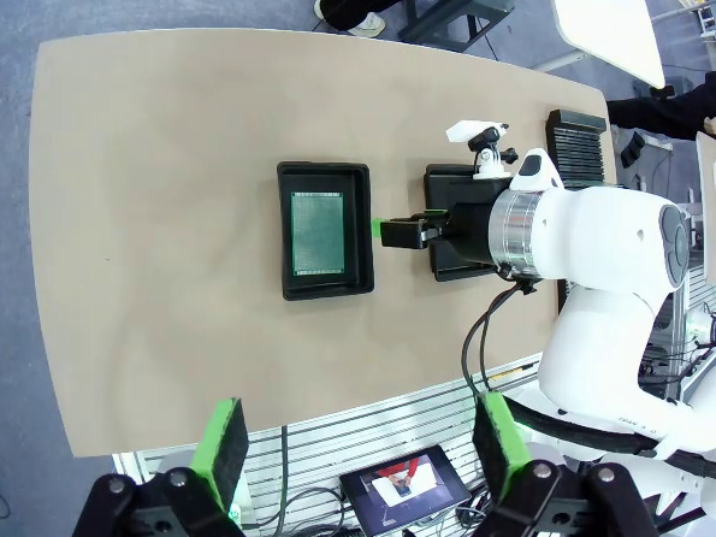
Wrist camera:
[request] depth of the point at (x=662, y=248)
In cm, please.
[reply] 29.1
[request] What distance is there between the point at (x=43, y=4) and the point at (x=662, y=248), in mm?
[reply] 1812
